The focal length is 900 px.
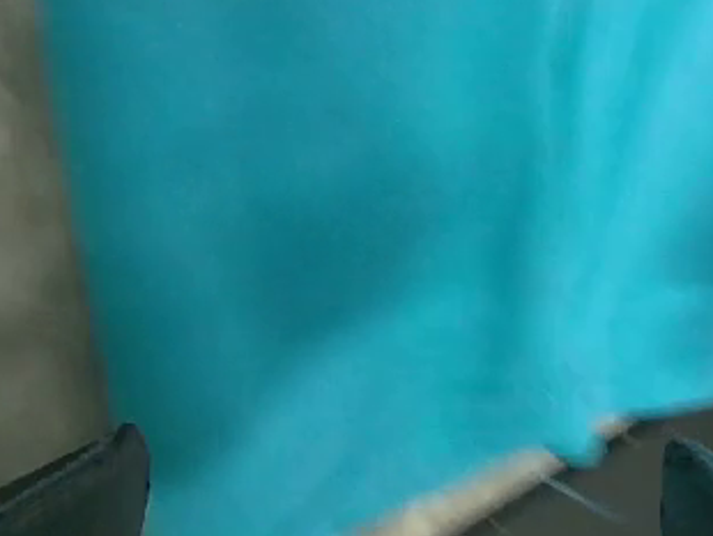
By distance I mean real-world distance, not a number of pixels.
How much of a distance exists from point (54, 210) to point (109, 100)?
0.067 feet

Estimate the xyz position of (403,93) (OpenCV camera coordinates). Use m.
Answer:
(0.010, -0.036, 0.193)

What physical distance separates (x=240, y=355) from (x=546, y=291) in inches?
3.64

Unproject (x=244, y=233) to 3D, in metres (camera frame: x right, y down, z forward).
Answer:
(-0.021, -0.006, 0.177)

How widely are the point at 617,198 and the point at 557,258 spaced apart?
0.092 ft

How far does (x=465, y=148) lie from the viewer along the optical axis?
209 millimetres

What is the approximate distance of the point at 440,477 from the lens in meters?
0.233

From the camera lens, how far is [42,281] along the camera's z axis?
0.158 meters

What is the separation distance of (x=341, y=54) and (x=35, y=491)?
0.103 m

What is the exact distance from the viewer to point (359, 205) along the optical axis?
0.194m

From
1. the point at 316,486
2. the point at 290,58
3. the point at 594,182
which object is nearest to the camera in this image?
the point at 290,58

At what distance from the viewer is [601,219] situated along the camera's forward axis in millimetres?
246

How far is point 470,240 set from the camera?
0.710 ft

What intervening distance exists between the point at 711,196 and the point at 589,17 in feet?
0.272

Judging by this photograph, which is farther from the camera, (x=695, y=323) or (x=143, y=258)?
(x=695, y=323)

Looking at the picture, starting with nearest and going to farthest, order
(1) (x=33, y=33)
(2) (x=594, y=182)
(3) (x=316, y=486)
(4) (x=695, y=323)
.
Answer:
(1) (x=33, y=33), (3) (x=316, y=486), (2) (x=594, y=182), (4) (x=695, y=323)

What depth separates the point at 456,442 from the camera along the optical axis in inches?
9.15

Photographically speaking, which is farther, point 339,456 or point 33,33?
point 339,456

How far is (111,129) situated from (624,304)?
163 mm

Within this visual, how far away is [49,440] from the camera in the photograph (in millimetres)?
167

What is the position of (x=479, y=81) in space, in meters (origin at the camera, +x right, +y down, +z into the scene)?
(0.028, -0.042, 0.206)

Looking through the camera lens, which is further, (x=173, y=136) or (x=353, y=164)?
(x=353, y=164)

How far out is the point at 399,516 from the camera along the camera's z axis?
236 mm
